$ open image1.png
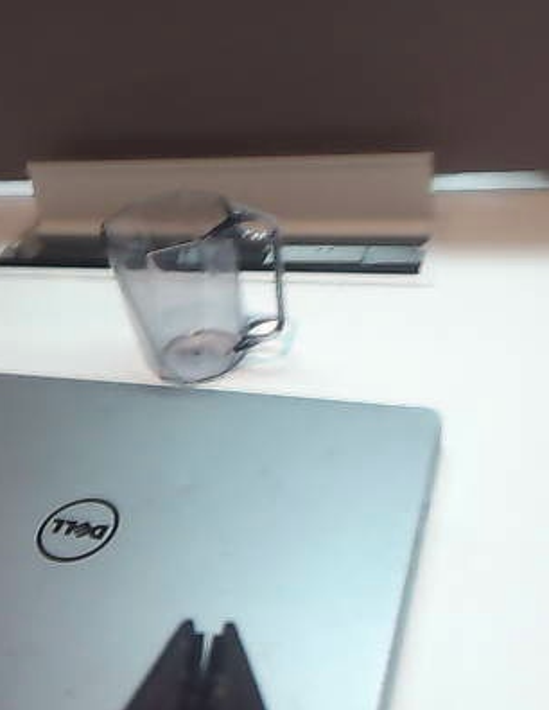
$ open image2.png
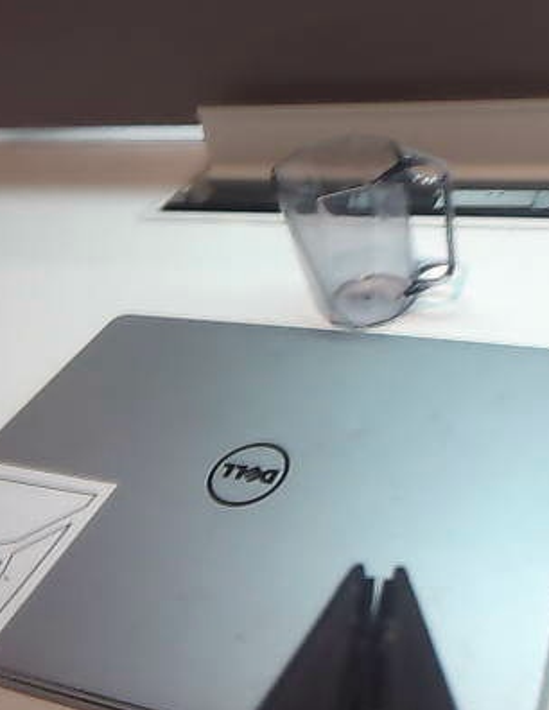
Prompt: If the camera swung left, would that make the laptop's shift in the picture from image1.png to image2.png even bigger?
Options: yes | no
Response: yes

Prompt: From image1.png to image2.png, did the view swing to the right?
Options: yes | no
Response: no

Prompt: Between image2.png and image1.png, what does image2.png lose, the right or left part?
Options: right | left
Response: right

